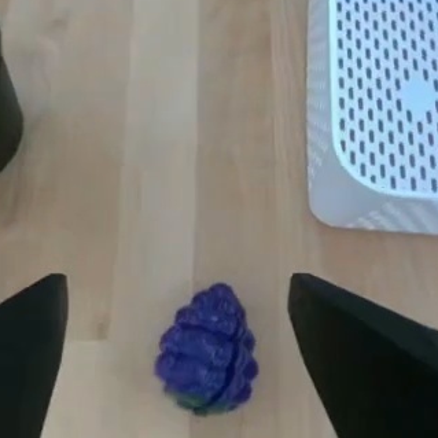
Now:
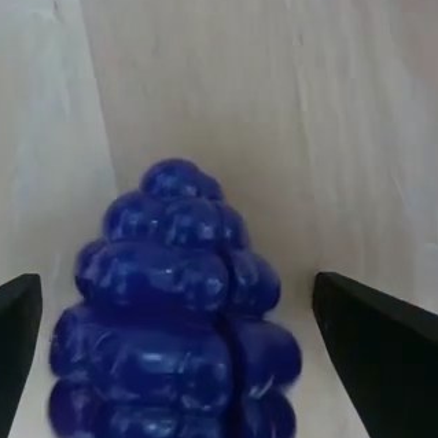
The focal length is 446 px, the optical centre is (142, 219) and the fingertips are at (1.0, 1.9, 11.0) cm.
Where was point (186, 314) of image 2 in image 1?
[220, 333]
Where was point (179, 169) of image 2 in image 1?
[224, 286]
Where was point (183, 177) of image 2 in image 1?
[225, 287]
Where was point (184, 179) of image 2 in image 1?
[226, 288]
